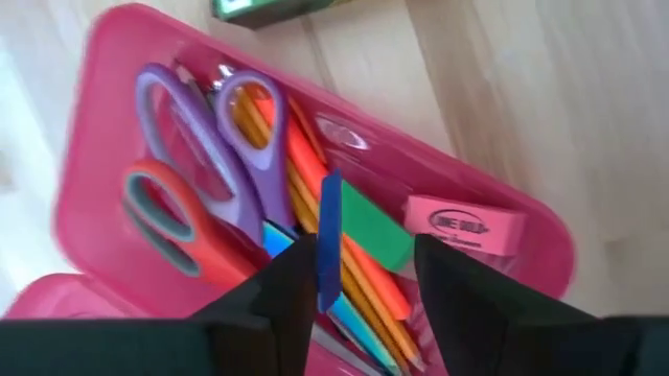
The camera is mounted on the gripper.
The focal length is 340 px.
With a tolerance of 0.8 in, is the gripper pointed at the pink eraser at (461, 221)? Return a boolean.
False
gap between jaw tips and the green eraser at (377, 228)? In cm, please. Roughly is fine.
4 cm
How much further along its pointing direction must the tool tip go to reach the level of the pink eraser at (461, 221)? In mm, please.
39 mm
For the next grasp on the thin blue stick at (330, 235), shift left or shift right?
Left
